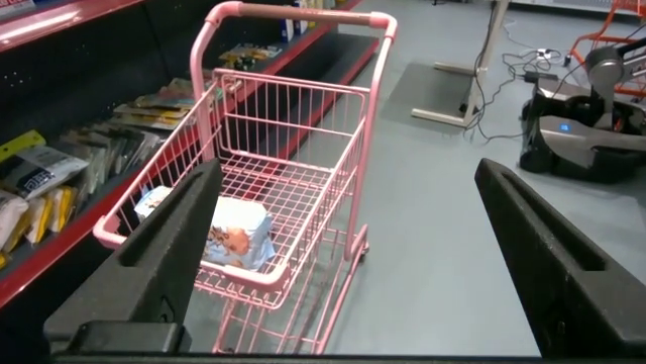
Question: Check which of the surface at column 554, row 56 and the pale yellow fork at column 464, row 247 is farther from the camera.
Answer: Not in frame.

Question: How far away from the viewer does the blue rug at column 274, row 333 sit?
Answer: Not in this picture.

Question: Which is the more faraway one, the surface at column 588, row 203 or the surface at column 572, row 108?
Answer: The surface at column 572, row 108.

Question: Give a pixel on a white pack, and its distance along the optical axis in m.
Answer: column 237, row 233, 0.54 metres

